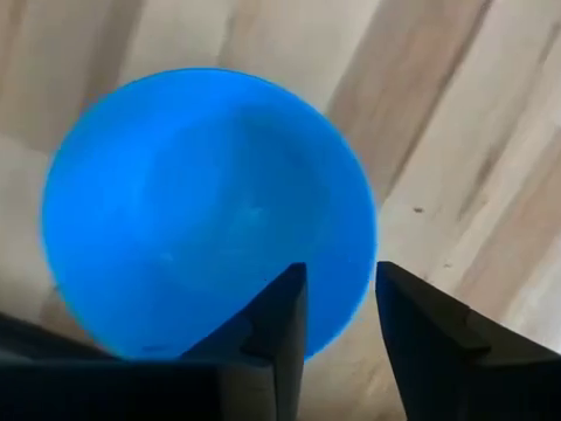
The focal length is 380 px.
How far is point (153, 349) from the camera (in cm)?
17.1
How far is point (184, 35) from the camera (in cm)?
17.3
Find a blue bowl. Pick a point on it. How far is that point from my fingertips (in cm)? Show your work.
Where the fingertips would meet: at (347, 276), depth ≈ 10.9 cm
Blue bowl: at (205, 211), depth ≈ 19.2 cm
Ahead = object depth - fingertip depth = 19.2 - 10.9 = 8.3 cm
Right of the fingertips ≈ -6.4 cm
Down from the fingertips ≈ -1.9 cm
Total distance = sqrt(ahead^2 + right^2 + down^2) = sqrt(8.3^2 + (-6.4)^2 + (-1.9)^2) = 10.7 cm
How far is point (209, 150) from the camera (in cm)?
18.3
